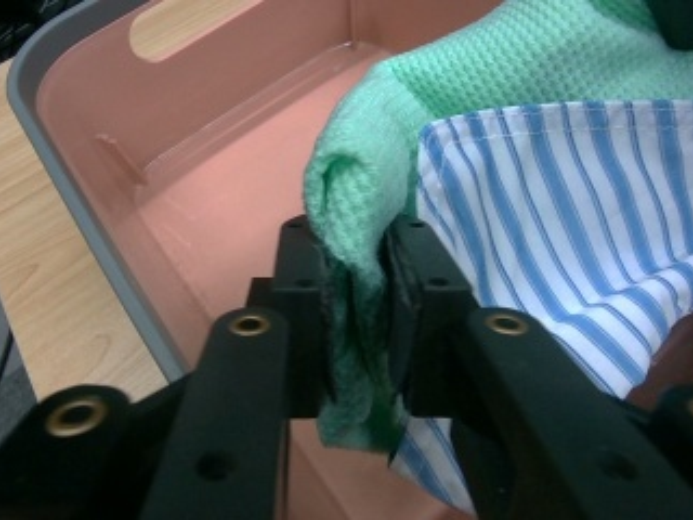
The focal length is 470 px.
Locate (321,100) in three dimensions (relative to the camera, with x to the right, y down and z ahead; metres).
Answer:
(-0.015, -0.092, 0.271)

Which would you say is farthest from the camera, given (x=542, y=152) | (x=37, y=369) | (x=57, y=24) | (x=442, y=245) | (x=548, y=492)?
(x=37, y=369)

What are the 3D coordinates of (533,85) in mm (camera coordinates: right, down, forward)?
(51, -48, 133)

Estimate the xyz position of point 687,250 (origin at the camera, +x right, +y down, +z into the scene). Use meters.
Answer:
(0.097, -0.003, 0.140)

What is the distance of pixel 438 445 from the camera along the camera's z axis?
102 millimetres

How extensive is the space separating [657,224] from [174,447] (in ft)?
0.463

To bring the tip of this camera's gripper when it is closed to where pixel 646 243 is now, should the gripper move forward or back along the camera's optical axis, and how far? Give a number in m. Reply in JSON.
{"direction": "forward", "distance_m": 0.020}

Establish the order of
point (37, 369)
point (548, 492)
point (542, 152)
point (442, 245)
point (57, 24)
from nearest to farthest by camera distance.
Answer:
point (548, 492), point (442, 245), point (542, 152), point (57, 24), point (37, 369)

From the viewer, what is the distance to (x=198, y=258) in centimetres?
22.9

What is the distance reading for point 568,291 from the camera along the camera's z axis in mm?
125

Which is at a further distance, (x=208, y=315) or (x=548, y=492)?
(x=208, y=315)

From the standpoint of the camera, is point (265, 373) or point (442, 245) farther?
point (442, 245)

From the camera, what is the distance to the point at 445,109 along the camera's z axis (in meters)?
0.124

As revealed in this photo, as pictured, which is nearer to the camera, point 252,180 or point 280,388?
point 280,388

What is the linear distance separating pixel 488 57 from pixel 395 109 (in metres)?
0.033

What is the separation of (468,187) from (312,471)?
0.123 metres

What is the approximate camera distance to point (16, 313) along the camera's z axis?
228 millimetres

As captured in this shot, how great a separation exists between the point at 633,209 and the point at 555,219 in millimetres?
25

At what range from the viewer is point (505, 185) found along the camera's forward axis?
0.405 ft

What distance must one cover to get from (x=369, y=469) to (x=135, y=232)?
13.8cm

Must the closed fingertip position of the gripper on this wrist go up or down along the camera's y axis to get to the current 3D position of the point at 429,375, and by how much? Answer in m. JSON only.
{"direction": "down", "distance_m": 0.018}

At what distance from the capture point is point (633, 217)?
0.133 m

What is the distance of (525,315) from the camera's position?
7.7 centimetres

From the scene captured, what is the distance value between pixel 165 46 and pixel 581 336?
0.222 meters

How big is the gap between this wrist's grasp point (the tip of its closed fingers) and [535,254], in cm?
4.8

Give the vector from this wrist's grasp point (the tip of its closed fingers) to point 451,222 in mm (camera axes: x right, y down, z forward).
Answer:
(23, -11, 6)

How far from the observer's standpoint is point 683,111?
0.132 m
